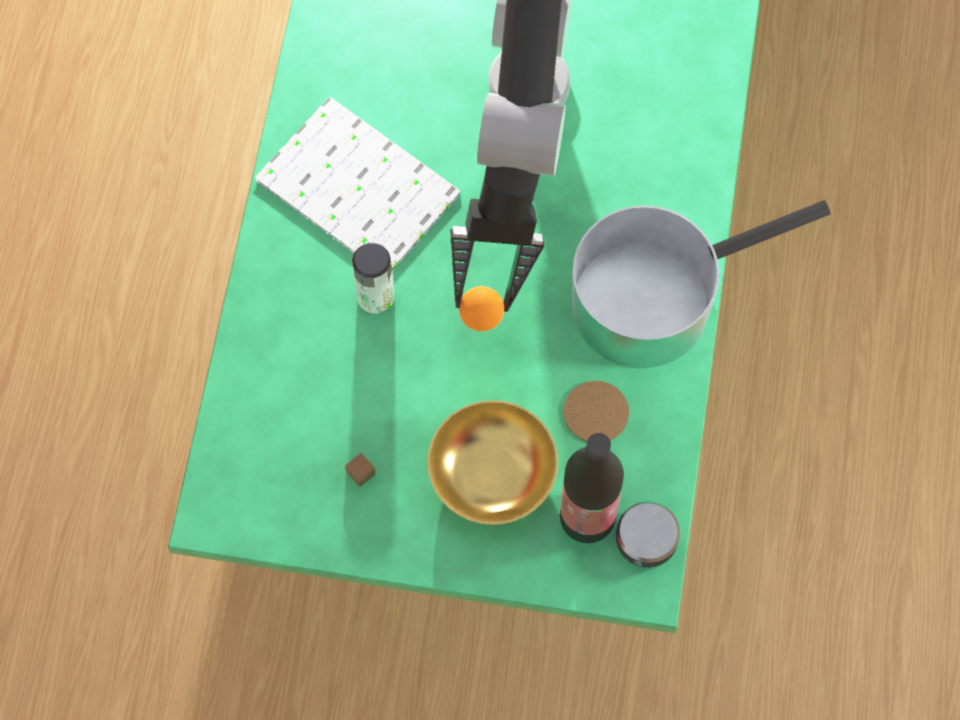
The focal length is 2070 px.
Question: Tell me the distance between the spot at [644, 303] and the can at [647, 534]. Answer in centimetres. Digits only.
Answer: 35

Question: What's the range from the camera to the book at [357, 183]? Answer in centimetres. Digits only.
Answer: 299

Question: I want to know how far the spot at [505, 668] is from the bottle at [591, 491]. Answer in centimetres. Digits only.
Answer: 87

